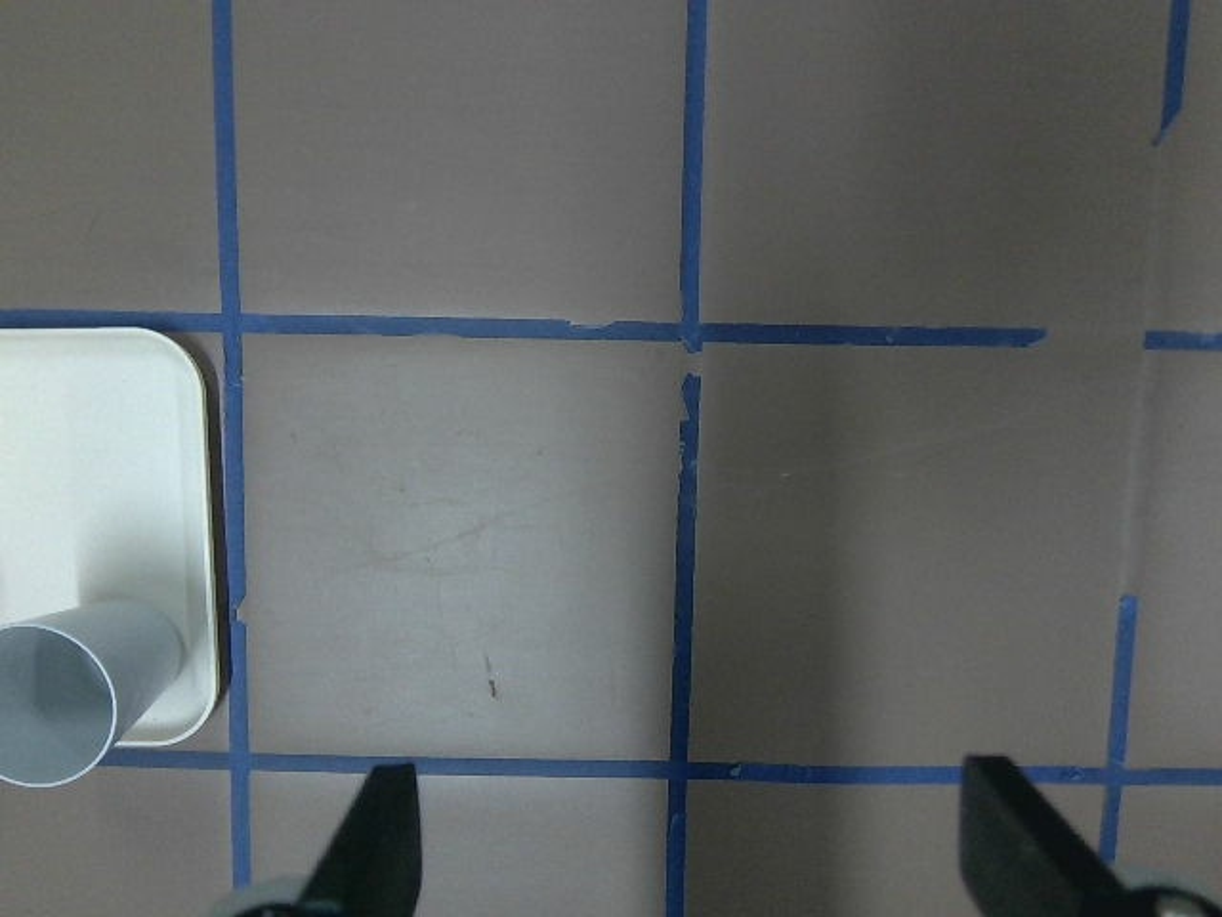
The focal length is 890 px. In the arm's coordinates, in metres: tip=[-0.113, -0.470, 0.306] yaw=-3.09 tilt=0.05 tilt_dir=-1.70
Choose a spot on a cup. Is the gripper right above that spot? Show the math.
Cup: at (73, 707)
Spot straight below the gripper: (639, 533)
Offset right in the image ≈ -0.295 m
Offset up in the image ≈ -0.082 m
Image right, in the arm's axes = (cos(yaw), sin(yaw)) = (cos(-3.09), sin(-3.09)) = (-0.999, -0.052)
Image up, in the arm's axes = (-sin(yaw), cos(yaw)) = (0.052, -0.999)
Move = offset right * image right + offset up * image up = -0.295 * (-0.999, -0.052) + (-0.082) * (0.052, -0.999) = (0.290, 0.097) m
Goal = tip + move = (-0.113, -0.470) + (0.290, 0.097) = (0.177, -0.373) m
Distance to move = sqrt(0.290^2 + 0.097^2) = 0.306 m
Lined up (within 0.02 m)? 0.306 >= 0.02, so no
